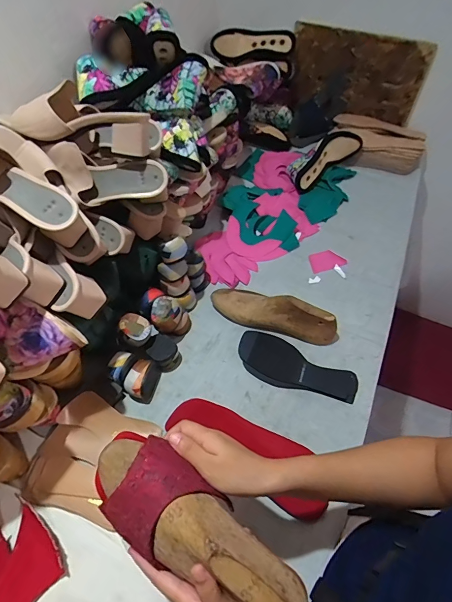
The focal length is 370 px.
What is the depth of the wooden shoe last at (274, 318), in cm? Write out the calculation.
Edges: (211, 296), (337, 330)
True size ≈ 24.4 cm
Size in the image = sqrt((337 - 211)^2 + (330 - 296)^2) = 131 px
Distance = focal length * true size / size in the image = 370 * 24.4 / 131 = 68.9 cm
